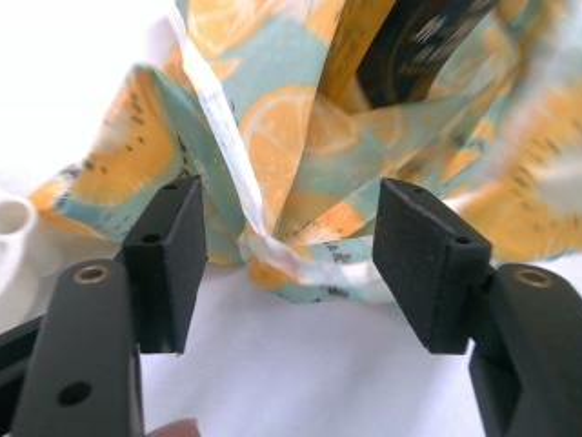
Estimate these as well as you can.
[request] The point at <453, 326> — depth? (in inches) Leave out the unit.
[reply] 3.5
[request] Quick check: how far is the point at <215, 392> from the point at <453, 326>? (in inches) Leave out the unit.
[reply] 4.0
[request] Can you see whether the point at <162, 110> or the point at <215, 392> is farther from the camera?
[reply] point at <215, 392>
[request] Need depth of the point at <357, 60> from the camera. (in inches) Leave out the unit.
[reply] 6.8
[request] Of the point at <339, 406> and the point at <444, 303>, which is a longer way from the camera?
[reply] point at <339, 406>
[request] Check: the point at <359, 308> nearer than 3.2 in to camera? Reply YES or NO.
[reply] NO
